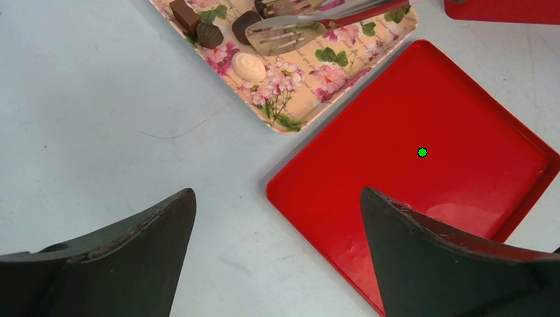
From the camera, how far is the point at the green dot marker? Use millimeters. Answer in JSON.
{"result_mm": 295}
